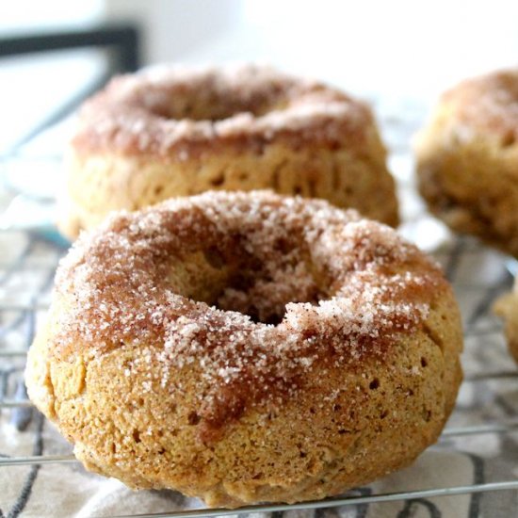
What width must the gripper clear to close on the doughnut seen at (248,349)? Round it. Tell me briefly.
Probably around 0.08 meters.
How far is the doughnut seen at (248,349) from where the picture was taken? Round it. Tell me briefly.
About 0.23 meters.
